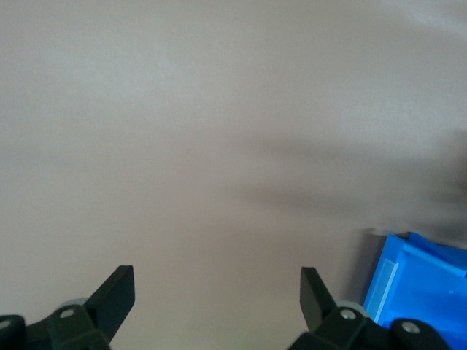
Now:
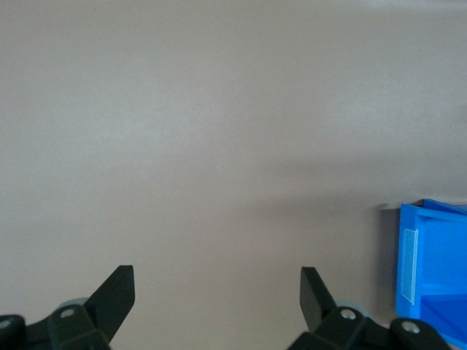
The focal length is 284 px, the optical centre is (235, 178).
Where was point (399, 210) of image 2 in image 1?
[384, 238]
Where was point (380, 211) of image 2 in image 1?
[366, 235]
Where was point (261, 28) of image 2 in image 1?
[293, 16]
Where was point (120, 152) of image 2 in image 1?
[110, 118]
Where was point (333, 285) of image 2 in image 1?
hidden
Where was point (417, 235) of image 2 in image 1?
[396, 268]
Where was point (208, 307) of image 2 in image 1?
[173, 293]
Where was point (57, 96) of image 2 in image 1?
[48, 38]
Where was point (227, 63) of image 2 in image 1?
[247, 46]
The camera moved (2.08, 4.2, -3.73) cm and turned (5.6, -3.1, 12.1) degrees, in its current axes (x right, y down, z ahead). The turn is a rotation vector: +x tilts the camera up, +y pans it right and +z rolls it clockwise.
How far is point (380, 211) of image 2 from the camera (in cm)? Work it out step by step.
In image 1: (366, 235)
Lens distortion: small
Corrected for the turn = (366, 235) rotated by (-5.6, 3.1, -12.1) degrees = (401, 234)
Shift in y = 234 - 211 = 23 px
Pixels from centre = 234 - 178 = 56 px
Depth = (focal length × move down - pixels from centre × move ahead) / shift = (284 × 4.2 - 56 × (-3.73)) / 23 = (1192.8 - (-208.88)) / 23 = 1401.68 / 23 = 60.9 cm
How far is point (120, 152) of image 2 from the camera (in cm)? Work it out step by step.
In image 1: (110, 118)
Lens distortion: small
Corrected for the turn = (110, 118) rotated by (-5.6, 3.1, -12.1) degrees = (123, 172)
Shift in y = 172 - 152 = 20 px
Pixels from centre = 172 - 178 = -6 px
Depth = (focal length × move down - pixels from centre × move ahead) / shift = (284 × 4.2 - (-6) × (-3.73)) / 20 = (1192.8 - 22.38) / 20 = 1170.42 / 20 = 58.5 cm
